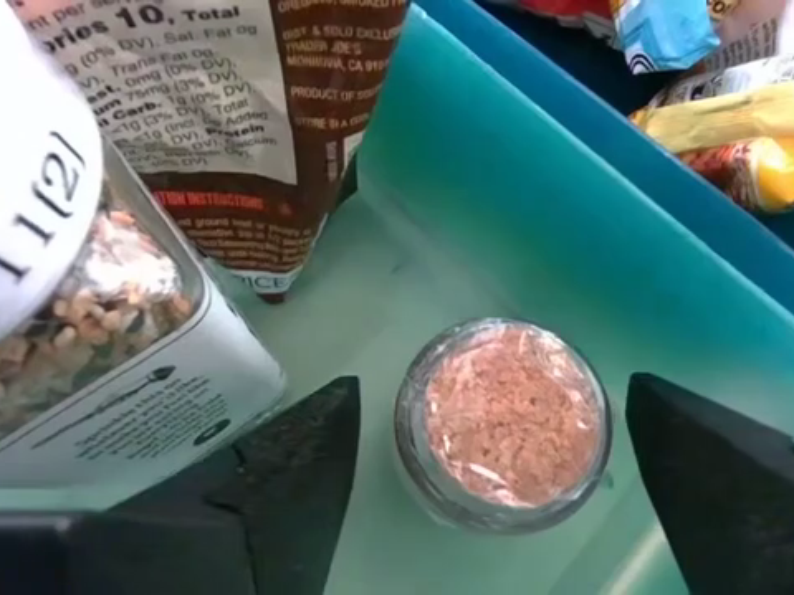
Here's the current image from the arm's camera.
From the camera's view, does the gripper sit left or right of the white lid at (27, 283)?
right
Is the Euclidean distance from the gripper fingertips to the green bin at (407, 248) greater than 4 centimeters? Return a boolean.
True
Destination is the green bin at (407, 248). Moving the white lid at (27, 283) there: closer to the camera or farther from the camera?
farther
